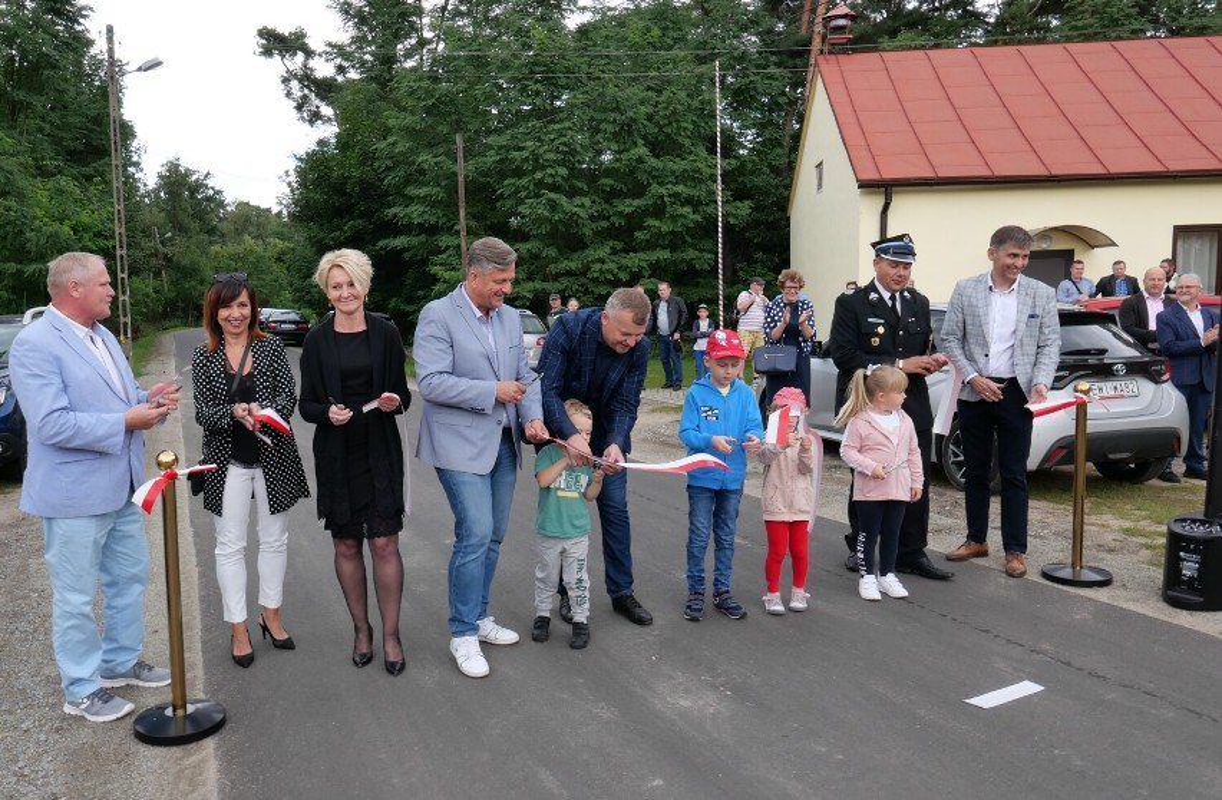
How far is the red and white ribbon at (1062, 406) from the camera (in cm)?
613.7
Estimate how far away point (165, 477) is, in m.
3.945
